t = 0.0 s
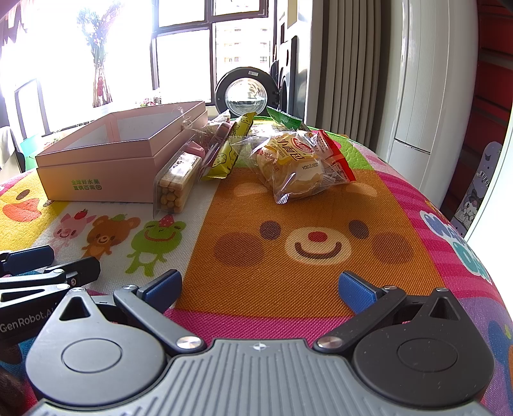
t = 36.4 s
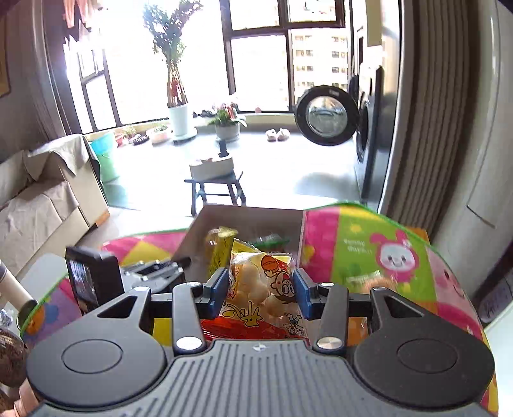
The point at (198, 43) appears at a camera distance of 221.1 cm.
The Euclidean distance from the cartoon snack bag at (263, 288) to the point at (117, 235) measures 151.3 cm.
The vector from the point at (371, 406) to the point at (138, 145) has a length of 330.2 cm.
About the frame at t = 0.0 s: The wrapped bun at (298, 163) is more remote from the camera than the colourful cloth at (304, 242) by 2.8 cm.
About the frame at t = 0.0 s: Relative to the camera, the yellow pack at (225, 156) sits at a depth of 26.1 cm.
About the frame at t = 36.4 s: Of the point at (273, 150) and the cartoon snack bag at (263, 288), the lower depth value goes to the cartoon snack bag at (263, 288).
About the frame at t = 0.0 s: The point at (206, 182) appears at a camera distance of 26.0 cm.
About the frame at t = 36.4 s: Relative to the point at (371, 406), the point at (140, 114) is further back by 296.5 cm.
